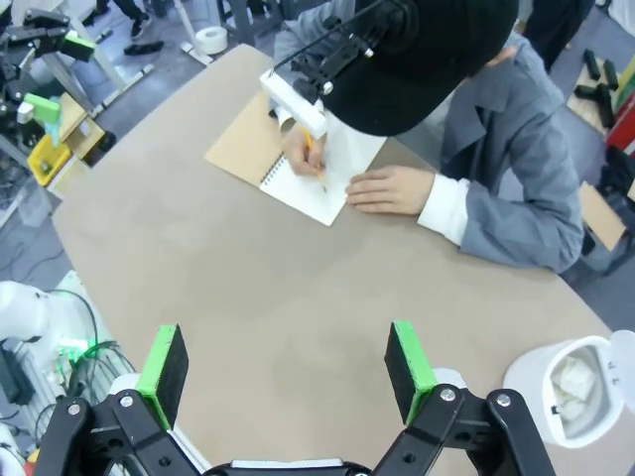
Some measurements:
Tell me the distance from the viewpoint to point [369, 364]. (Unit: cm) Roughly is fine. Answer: 50 cm
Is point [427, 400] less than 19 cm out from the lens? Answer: yes
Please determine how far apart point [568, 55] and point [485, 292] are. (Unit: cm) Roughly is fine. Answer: 237 cm
